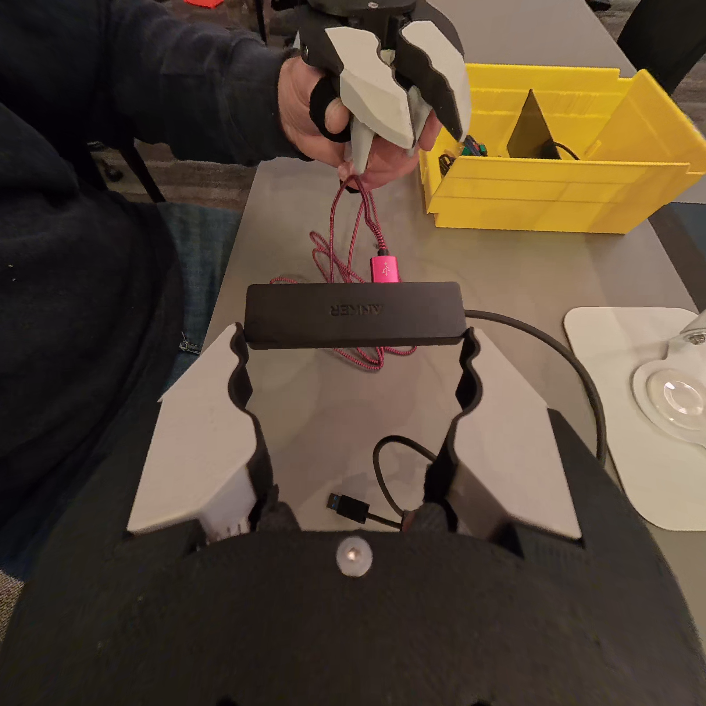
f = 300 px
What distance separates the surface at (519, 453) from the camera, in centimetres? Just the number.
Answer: 7.2
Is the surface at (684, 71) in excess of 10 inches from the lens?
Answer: Yes
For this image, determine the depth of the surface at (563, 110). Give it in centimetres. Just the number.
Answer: 44.1
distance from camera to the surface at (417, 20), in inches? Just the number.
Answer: 7.3
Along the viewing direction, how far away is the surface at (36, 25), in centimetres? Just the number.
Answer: 24.8
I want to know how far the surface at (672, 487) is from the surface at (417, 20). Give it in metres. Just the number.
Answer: 0.418
